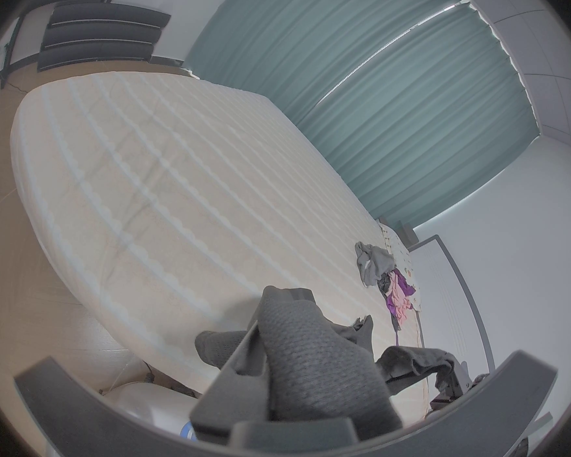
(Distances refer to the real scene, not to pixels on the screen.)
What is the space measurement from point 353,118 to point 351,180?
0.602m

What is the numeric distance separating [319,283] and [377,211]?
5.363ft

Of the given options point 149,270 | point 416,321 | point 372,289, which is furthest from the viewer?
point 416,321

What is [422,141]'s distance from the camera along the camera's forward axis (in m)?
1.184

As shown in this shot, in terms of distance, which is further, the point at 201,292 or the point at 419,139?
the point at 419,139

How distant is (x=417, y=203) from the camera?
1.530 meters

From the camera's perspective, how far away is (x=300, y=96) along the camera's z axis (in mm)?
1307

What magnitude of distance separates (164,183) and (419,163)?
192.1cm

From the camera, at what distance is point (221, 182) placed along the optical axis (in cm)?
36.1

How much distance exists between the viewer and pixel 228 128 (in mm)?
496

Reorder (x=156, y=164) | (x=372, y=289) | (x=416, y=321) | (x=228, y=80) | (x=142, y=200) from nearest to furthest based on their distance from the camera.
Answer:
(x=142, y=200), (x=156, y=164), (x=372, y=289), (x=416, y=321), (x=228, y=80)

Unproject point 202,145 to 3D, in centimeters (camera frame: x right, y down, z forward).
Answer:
(-21.1, -20.9, 37.1)

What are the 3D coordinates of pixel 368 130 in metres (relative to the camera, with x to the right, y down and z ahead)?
(0.755, -0.894, 1.309)

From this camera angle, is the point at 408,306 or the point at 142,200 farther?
the point at 408,306

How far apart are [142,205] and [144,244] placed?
0.068 metres

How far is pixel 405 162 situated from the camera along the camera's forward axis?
53.20 inches

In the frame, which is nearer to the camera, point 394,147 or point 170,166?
point 170,166

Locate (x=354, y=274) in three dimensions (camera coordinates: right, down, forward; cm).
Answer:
(26.4, 17.5, 60.5)

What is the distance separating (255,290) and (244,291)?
0.024 meters

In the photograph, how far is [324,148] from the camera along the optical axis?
1527 millimetres

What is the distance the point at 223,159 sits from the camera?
15.90 inches

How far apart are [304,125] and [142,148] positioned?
1.541 meters

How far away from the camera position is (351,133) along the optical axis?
4.510ft
